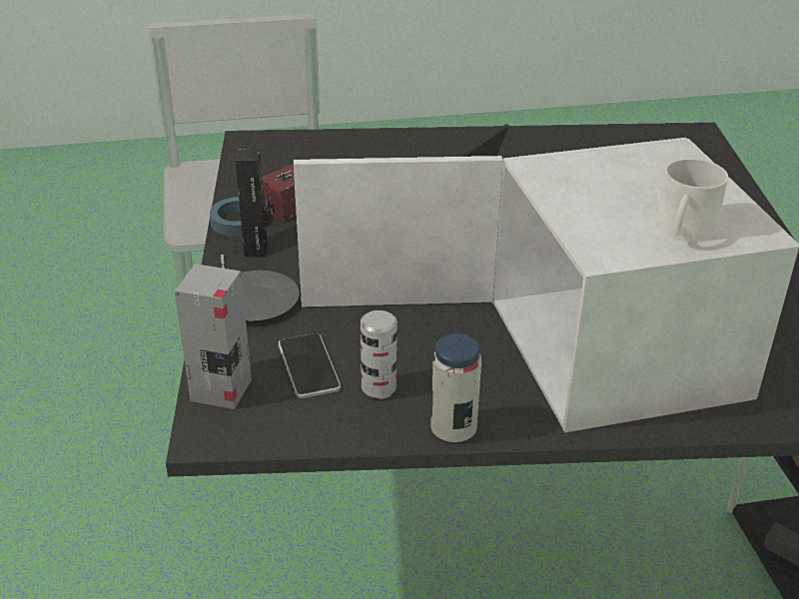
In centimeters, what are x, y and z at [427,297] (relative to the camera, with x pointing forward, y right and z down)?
(174.8, 4.8, -0.4)

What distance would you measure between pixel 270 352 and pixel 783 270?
77.9cm

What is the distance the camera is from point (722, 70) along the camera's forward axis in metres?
4.219

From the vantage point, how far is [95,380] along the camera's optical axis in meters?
2.770

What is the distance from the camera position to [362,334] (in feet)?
4.927

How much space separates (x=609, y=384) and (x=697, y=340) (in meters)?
0.138

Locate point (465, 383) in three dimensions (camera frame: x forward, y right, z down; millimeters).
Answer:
(1416, 91, 116)

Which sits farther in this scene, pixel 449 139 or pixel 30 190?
pixel 30 190

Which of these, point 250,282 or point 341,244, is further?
point 250,282

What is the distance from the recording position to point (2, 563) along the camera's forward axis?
2267 millimetres

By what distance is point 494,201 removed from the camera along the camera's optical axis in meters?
1.645

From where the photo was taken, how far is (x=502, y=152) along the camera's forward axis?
7.252 ft

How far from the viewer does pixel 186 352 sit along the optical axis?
1.496m

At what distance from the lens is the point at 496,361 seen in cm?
163.5

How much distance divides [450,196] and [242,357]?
1.359 feet

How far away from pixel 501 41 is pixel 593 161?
2.489 meters

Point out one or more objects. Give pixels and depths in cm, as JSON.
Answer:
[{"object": "jar", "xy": [455, 387], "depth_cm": 141.8}, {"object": "plate", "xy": [267, 294], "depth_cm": 177.3}]

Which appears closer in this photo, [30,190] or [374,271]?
[374,271]
